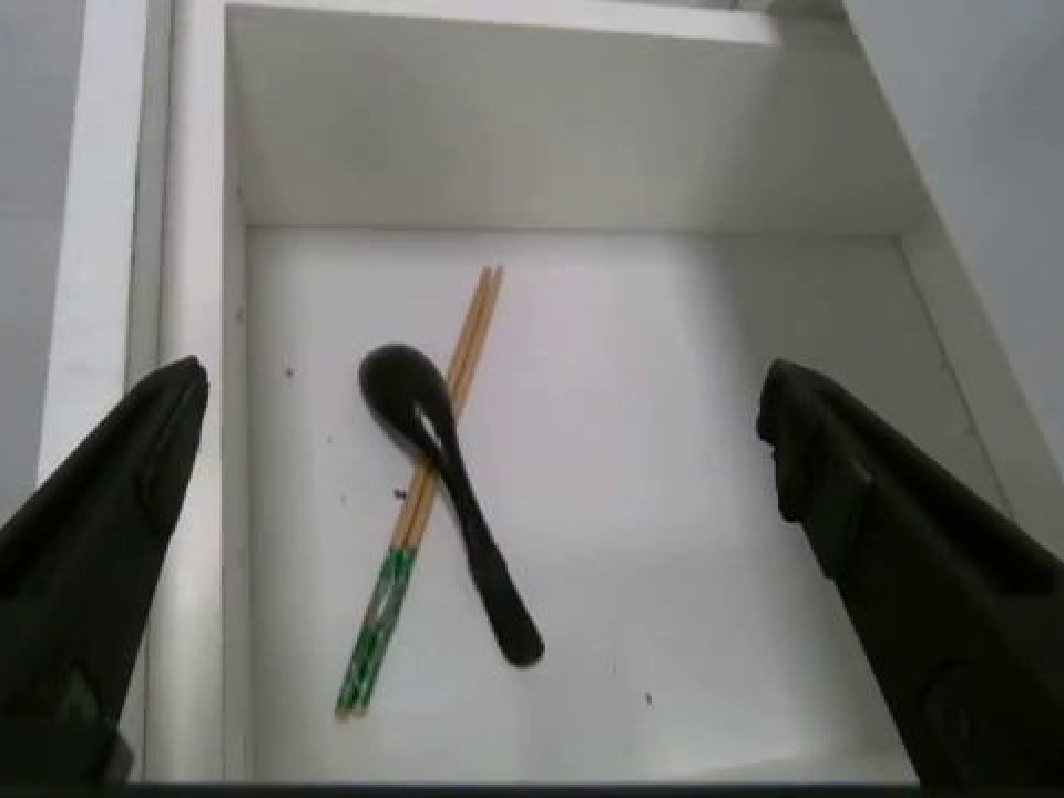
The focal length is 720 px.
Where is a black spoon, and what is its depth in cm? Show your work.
Location: (404, 384)
Edge pixels: (381, 346), (544, 646)
Span in the image = √((544 − 381)² + (646 − 346)²) = 341 px
Actual span ≈ 16.0 cm
Distance = focal length × actual span / span in the image = 720 × 16.0 / 341 = 33.8 cm
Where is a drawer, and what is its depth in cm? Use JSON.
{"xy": [641, 151], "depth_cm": 35.8}
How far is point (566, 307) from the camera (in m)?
0.397
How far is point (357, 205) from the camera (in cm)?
37.5
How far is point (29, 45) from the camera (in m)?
0.843
